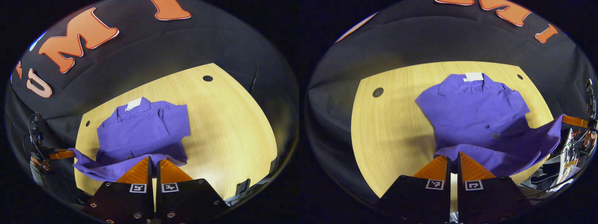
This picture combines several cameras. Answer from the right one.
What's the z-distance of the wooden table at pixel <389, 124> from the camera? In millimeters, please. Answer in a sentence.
Looking through the camera, the wooden table at pixel <389, 124> is about 331 mm away.
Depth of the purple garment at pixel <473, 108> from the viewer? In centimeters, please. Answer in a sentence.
Looking through the camera, the purple garment at pixel <473, 108> is about 38.2 cm away.
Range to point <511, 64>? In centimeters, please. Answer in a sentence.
In this image, the depth of point <511, 64> is roughly 54.3 cm.
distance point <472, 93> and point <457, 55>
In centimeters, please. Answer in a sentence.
The 3D distance between point <472, 93> and point <457, 55> comes to 25.2 cm.
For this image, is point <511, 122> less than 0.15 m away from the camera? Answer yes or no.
no
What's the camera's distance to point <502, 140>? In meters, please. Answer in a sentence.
The camera is separated from point <502, 140> by 0.315 m.
